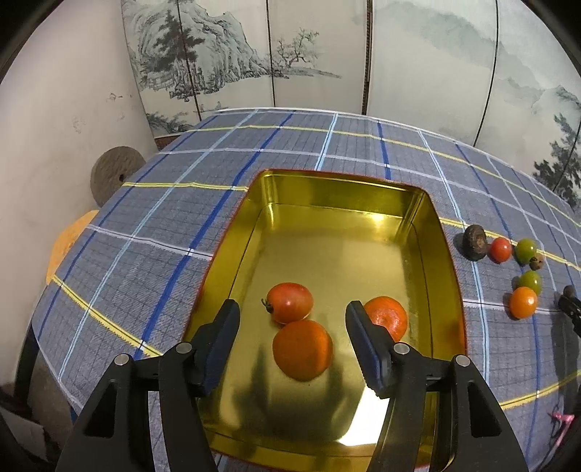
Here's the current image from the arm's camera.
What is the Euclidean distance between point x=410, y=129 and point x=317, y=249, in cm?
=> I'd say 43.5 cm.
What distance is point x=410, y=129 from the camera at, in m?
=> The camera is 0.422 m from point x=410, y=129.
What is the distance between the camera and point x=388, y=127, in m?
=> Point x=388, y=127 sits about 0.423 m away.
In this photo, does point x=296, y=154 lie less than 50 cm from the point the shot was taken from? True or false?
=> True
